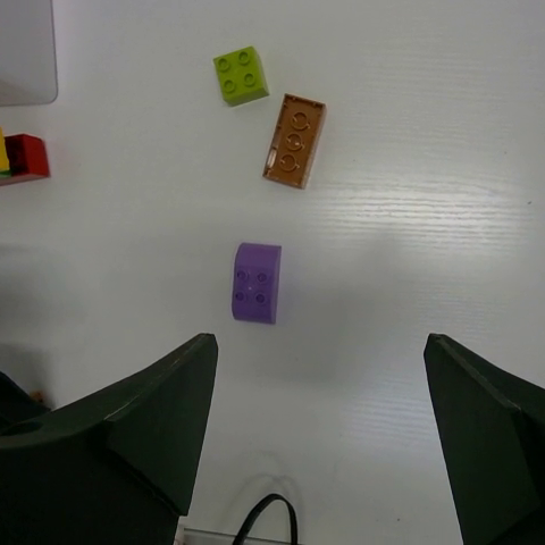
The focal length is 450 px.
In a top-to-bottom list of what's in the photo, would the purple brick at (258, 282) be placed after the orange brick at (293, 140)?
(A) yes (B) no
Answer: (A)
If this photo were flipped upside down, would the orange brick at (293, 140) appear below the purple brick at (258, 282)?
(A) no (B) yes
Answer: (B)
